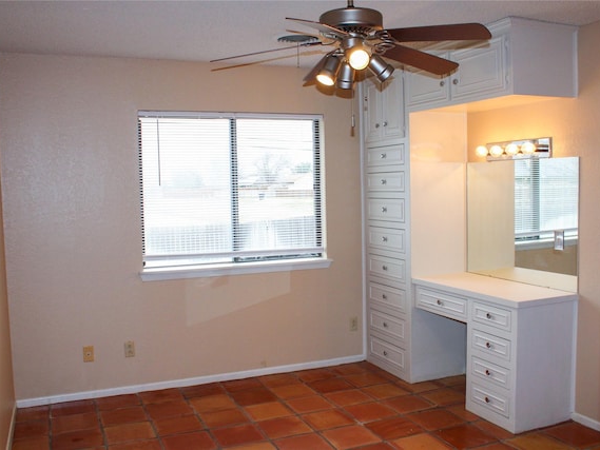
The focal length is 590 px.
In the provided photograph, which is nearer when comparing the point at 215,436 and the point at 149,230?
the point at 215,436

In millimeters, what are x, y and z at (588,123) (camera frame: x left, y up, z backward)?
(-1708, 599, -3480)

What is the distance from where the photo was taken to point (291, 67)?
4.65 meters

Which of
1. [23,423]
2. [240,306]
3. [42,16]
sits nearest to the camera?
[42,16]

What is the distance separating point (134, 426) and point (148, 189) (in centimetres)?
167

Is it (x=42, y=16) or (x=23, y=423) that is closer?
(x=42, y=16)

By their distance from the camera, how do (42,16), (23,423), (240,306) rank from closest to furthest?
(42,16)
(23,423)
(240,306)

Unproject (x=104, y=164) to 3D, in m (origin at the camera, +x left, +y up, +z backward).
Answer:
(1.40, 0.43, -4.17)

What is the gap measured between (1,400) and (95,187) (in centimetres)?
157

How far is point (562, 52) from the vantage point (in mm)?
3510

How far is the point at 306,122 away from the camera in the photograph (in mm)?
4790

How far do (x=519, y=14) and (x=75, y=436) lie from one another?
3.63 m

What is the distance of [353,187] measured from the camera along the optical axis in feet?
16.0

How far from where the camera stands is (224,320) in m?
4.54

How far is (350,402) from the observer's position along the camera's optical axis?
161 inches

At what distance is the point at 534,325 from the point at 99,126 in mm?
3158

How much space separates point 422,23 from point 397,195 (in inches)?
53.9

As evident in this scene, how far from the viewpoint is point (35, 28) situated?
3.38 meters

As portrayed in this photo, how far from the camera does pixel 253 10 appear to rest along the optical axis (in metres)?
3.11

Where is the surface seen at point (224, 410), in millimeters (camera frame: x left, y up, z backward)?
(518, -1266, -3991)

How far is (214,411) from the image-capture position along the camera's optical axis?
397 centimetres

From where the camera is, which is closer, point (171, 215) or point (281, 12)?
point (281, 12)

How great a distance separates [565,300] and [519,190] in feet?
2.64
